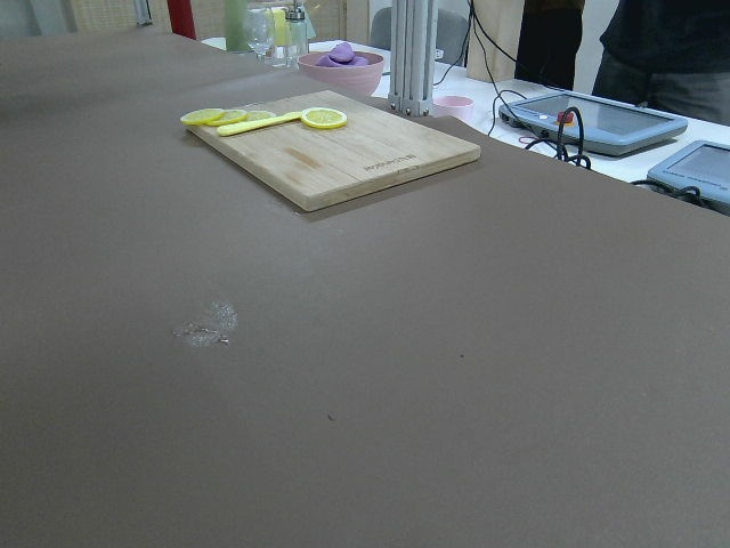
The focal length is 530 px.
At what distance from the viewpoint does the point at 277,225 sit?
1.596 feet

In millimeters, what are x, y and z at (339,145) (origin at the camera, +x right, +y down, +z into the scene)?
(-32, -149, 619)

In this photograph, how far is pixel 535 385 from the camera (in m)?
0.313

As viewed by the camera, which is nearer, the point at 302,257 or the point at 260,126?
the point at 302,257

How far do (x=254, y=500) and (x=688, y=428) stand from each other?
0.231 meters

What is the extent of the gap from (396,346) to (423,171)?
0.933 ft

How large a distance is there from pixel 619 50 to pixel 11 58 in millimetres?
1490

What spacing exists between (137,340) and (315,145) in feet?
1.136

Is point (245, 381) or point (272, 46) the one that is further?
point (272, 46)

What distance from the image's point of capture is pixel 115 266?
42.7 centimetres

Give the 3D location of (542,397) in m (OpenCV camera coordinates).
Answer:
(0.102, 0.072, 0.305)

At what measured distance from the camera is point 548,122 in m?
0.990

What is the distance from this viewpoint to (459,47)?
159.1cm

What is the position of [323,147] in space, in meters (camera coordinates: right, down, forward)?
(-0.050, -0.144, 0.612)

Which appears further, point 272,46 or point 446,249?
point 272,46

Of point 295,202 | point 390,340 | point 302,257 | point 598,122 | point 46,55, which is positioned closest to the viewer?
point 390,340

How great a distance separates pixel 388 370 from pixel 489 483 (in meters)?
0.092

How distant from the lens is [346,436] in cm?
28.1

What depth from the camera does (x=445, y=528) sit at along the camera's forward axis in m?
0.238

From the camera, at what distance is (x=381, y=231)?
18.80 inches

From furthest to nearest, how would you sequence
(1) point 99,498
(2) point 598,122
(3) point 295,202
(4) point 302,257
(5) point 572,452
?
(2) point 598,122
(3) point 295,202
(4) point 302,257
(5) point 572,452
(1) point 99,498

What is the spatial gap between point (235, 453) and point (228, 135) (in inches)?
18.60

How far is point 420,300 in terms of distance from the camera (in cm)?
38.6
